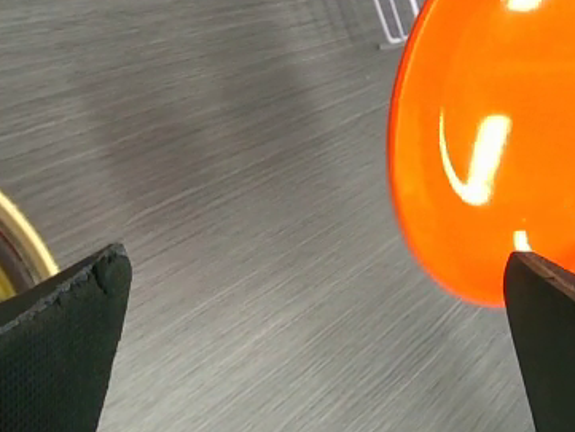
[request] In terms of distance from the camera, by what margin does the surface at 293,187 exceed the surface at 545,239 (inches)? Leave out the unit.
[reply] 5.3
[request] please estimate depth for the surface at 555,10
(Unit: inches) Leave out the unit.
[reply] 7.8
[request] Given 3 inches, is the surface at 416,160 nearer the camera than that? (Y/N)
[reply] N
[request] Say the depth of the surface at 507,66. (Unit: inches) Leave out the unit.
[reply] 7.9
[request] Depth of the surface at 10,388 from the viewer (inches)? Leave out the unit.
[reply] 3.8
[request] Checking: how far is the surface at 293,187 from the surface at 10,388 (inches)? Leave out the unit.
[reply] 10.8
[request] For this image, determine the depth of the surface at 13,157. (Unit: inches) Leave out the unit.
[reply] 10.4
